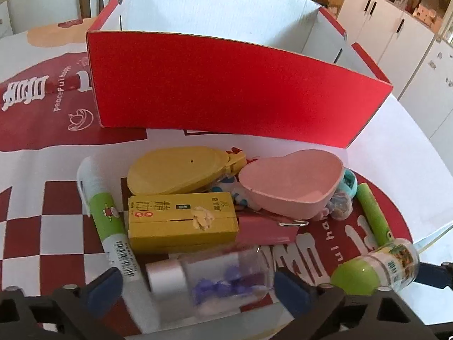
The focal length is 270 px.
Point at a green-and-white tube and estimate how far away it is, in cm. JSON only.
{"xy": [105, 215], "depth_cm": 17.0}
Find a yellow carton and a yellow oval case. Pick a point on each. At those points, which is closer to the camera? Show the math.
Yellow carton: at (181, 219), depth: about 16.7 cm
Yellow oval case: at (176, 169), depth: about 19.0 cm
Comparison: 16.7 < 19.0
Closer: yellow carton
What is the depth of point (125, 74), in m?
0.185
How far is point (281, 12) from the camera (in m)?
0.299
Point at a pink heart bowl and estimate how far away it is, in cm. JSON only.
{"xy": [293, 183], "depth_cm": 16.4}
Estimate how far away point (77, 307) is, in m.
0.078
